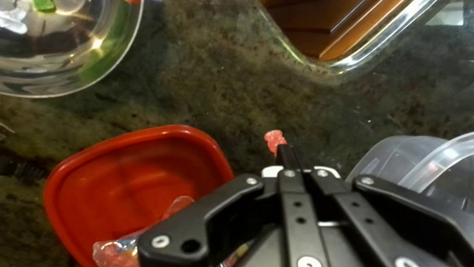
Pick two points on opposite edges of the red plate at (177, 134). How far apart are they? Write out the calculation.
Actual size ≈ 14.9 cm
Edge pixels: (54, 229), (204, 132)
Apparent size = √((204 - 54)² + (229 - 132)²) = 179 px
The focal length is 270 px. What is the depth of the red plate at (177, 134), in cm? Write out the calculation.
Distance from the camera = focal length × actual size / apparent size = 270 × 14.9 / 179 = 22.5 cm
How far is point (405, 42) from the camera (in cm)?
24.8
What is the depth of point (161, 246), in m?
0.083
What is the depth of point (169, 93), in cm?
22.1
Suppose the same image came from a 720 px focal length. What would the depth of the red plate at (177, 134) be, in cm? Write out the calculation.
Distance from the camera = focal length × actual size / apparent size = 720 × 14.9 / 179 = 59.9 cm
